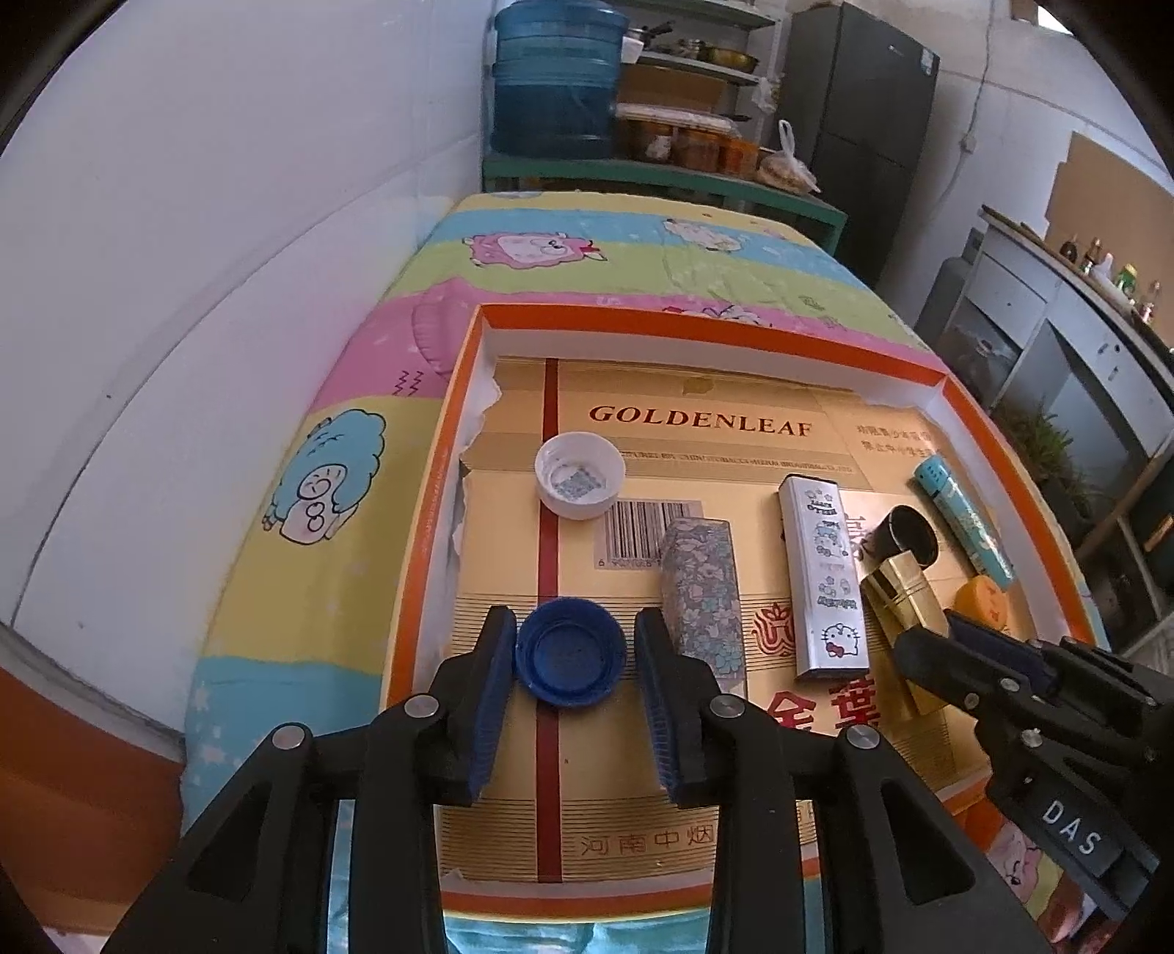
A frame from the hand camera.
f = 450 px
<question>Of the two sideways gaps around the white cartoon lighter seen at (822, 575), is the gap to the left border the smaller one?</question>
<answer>No</answer>
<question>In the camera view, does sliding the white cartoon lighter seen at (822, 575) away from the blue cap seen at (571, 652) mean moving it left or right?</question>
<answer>Right</answer>
